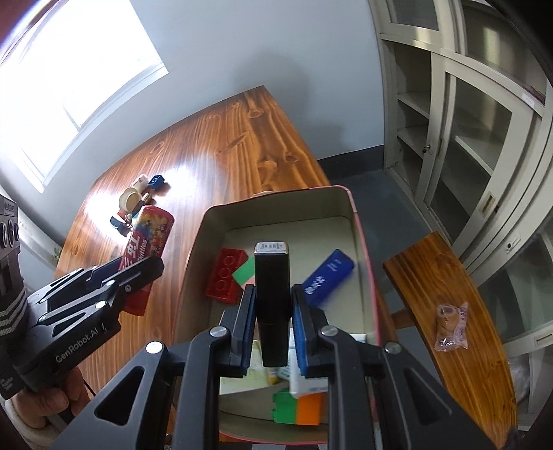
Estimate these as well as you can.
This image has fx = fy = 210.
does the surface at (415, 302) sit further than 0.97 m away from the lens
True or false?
False
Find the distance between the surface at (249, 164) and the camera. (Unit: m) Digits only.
0.390
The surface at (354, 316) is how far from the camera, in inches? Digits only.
7.7
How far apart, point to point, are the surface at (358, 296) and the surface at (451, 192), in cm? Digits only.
90.6
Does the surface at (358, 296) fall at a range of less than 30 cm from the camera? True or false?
True
